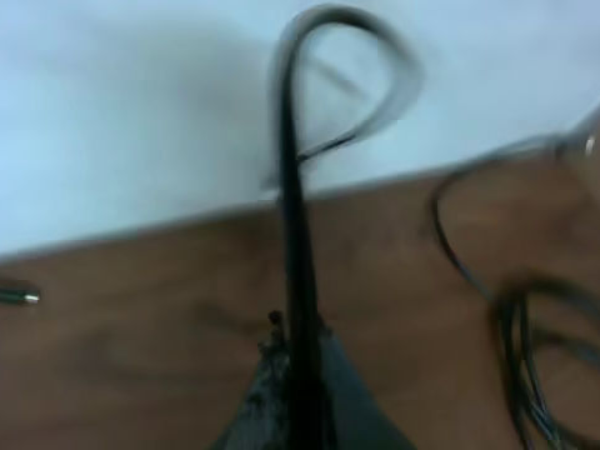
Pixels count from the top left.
Please tell me the depth of the white wall seen at (85,113) as seen from the camera. Give it in cm. Number only. 18.1
Please tell me the depth of the point at (374,316) as seen from the camera. Give it in cm. Number only. 30.4
Please tell me the depth of the point at (133,163) as seen from the camera. Give it in cm. Number only. 22.3
Please tell me the depth of the point at (201,24) as seen from the camera. Give it in cm. Number only. 16.7
Please tell me the depth of the point at (493,313) as seen from the camera. Give it in cm. Number only. 32.6
Please tell me the depth of the point at (54,416) as seen from the camera. Give it in cm. Number only. 23.2
Can you tell how far the point at (173,255) is from the camera, in cm? Number only. 29.8
depth of the point at (161,133)
Give it in cm. Number only. 21.0
